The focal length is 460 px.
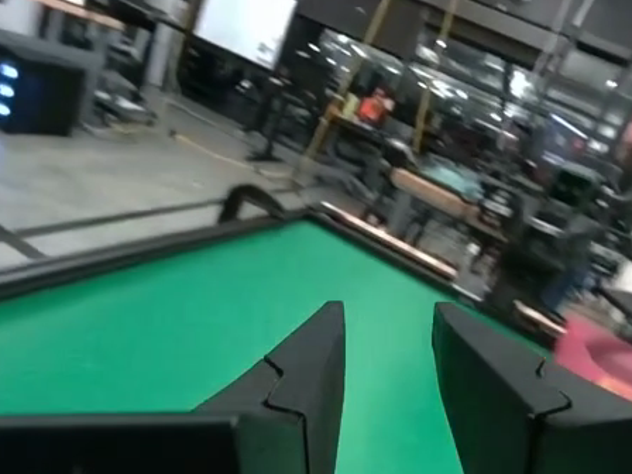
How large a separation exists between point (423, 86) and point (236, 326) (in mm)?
4520

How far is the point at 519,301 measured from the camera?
710 millimetres

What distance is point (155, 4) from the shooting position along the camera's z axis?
11.985 ft

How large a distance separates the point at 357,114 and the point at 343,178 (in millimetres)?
671

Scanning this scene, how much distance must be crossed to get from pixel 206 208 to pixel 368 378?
273.8cm

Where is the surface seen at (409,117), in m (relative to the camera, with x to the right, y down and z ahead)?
(0.949, -1.197, 4.551)

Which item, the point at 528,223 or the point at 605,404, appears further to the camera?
the point at 528,223

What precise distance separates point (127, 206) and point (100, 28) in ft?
5.356

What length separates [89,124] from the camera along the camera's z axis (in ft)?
11.720

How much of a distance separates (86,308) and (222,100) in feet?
17.506

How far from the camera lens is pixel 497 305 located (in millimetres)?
710

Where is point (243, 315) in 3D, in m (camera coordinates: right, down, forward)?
(-0.069, 0.076, 0.446)

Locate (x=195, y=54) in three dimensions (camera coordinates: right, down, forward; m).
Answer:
(-1.377, -2.103, 5.375)

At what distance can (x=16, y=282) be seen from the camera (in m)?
0.350

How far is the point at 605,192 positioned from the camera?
578 millimetres

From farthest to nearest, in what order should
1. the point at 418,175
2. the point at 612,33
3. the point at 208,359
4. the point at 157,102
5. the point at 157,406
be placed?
the point at 157,102 → the point at 612,33 → the point at 418,175 → the point at 208,359 → the point at 157,406

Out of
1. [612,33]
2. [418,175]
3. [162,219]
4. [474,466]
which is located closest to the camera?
[474,466]

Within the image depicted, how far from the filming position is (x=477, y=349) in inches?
3.04

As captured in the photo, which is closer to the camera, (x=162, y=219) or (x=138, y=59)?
(x=162, y=219)

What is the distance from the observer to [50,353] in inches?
12.25

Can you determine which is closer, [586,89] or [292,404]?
[292,404]

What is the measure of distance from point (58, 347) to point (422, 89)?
182.19 inches

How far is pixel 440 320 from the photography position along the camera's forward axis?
3.78 inches
